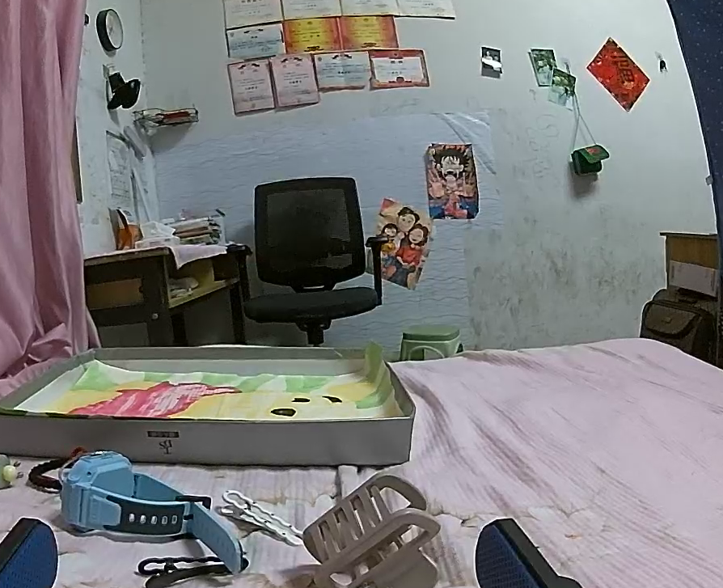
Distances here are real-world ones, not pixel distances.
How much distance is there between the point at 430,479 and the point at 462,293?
2.099 metres

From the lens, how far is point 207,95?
219.9cm

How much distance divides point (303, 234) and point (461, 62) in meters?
1.204

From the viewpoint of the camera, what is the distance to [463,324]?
237.4cm

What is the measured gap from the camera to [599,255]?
2381mm

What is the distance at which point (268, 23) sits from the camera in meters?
2.192

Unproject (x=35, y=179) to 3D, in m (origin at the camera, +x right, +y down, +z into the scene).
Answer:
(-0.717, -0.293, 0.936)

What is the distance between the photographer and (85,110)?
1517mm

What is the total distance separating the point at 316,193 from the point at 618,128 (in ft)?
5.523

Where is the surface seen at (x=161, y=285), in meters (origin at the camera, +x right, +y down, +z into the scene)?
(-0.480, -0.029, 1.139)

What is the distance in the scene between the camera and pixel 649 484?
28.4 centimetres

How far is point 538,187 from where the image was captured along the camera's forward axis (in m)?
2.338

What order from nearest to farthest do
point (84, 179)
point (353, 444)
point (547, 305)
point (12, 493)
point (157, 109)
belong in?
point (12, 493)
point (353, 444)
point (84, 179)
point (157, 109)
point (547, 305)

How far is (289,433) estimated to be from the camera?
1.081 ft

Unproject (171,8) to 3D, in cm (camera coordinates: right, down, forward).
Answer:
(-87.2, -153.0, 214.2)

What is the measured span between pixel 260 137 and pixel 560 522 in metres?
2.244

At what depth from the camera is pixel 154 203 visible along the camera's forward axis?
7.066 feet

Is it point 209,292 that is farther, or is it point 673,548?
point 209,292

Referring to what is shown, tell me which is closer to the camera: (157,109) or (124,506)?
(124,506)

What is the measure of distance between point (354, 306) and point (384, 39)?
139.9 centimetres

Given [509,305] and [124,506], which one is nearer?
[124,506]

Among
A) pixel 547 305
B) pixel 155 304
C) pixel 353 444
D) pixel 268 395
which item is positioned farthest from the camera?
pixel 547 305

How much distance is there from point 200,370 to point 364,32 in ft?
7.157
